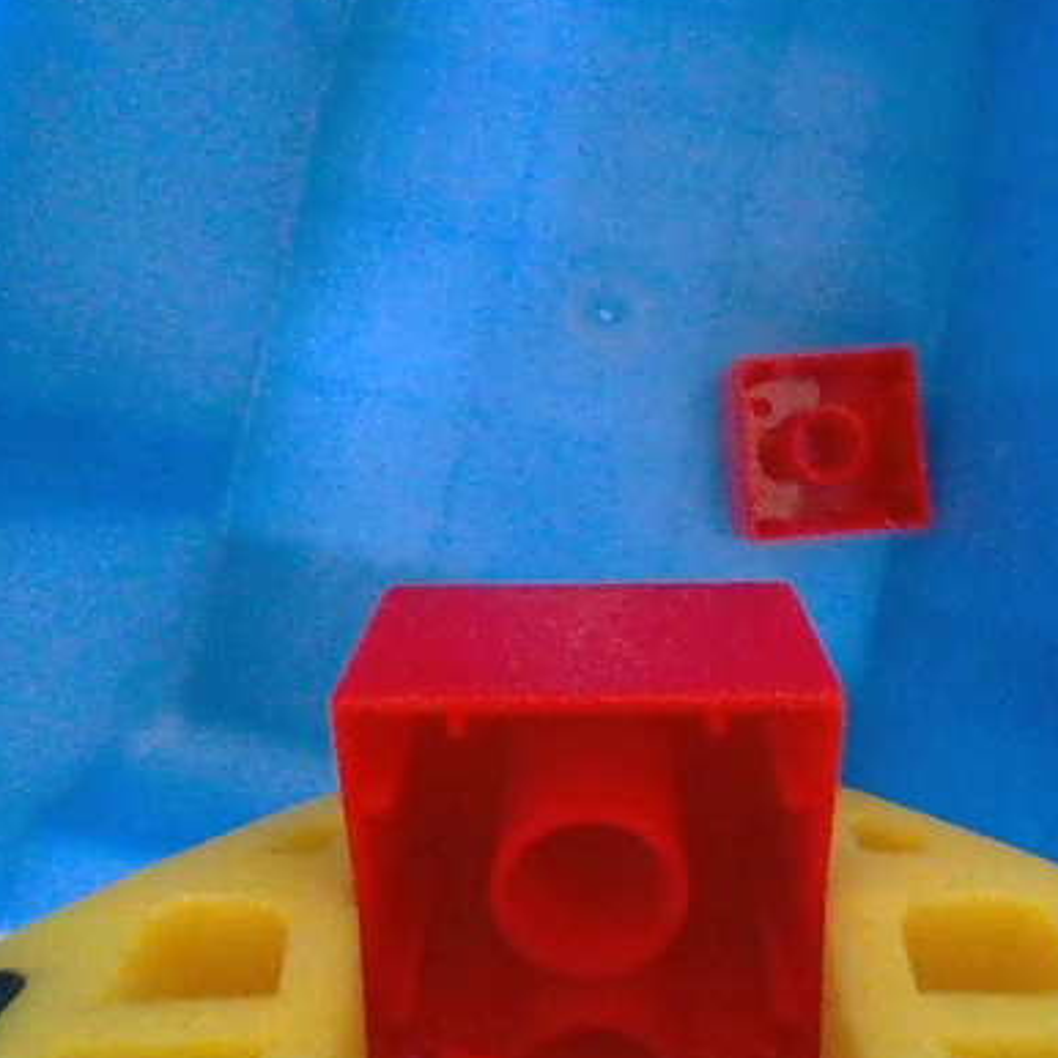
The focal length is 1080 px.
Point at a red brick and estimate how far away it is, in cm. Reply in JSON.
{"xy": [587, 812], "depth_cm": 6.3}
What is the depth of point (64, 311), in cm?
12.5
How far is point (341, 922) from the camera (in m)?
0.069
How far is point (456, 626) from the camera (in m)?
0.074
